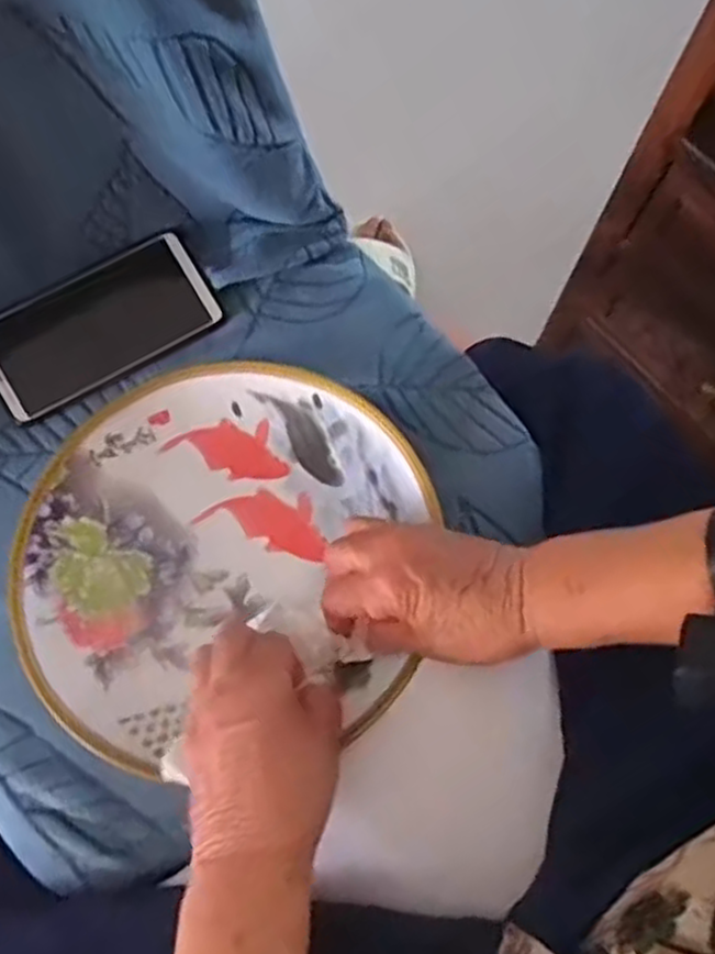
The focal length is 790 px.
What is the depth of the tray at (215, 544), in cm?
48.5
